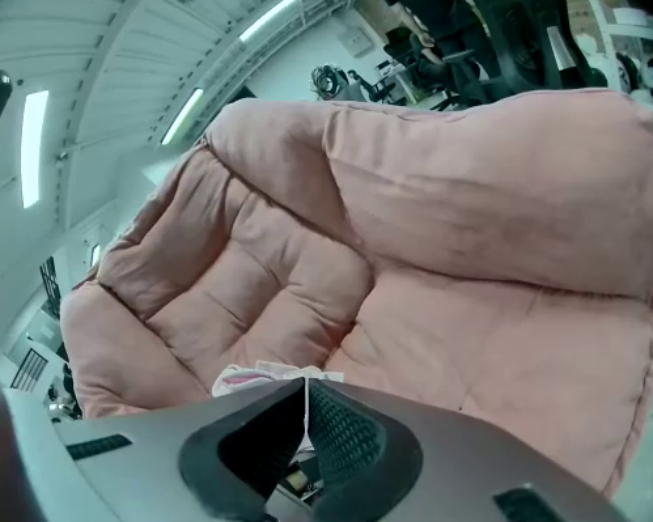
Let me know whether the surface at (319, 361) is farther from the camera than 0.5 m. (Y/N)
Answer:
N
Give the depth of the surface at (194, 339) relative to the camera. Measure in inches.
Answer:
Looks like 10.7 in.
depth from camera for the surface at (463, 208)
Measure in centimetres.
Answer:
Roughly 16.3 cm from the viewpoint.
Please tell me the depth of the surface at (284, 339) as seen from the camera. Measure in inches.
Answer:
I'd say 11.7 in.
